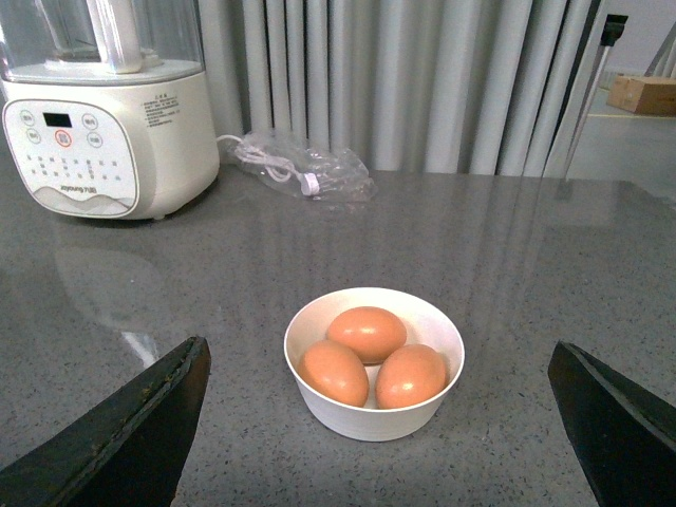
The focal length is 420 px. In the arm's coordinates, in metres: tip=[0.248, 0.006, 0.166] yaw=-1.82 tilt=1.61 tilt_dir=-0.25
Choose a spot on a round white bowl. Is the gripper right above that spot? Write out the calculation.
Round white bowl: pixel (317, 407)
Going straight down, the gripper lands: below the picture
Gap right in the picture ≈ -0.025 m
Gap up in the picture ≈ 0.106 m
Picture right, in the arm's axes = (cos(yaw), sin(yaw)) = (cos(-1.82), sin(-1.82)) = (-0.247, -0.969)
Picture up, in the arm's axes = (-sin(yaw), cos(yaw)) = (0.969, -0.247)
Move = gap right × picture right + gap up × picture up = -0.025 × (-0.247, -0.969) + 0.106 × (0.969, -0.247) = (0.109, -0.002) m
Goal = tip + move = (0.248, 0.006) + (0.109, -0.002) = (0.357, 0.004) m
Length of the move = √(0.109² + (-0.002)²) = 0.109 m
Lined up (within 0.02 m)? 0.109 ≥ 0.02, so no
